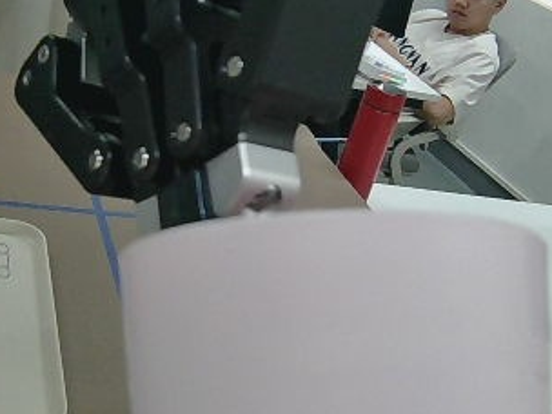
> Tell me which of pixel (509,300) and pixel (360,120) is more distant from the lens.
pixel (360,120)
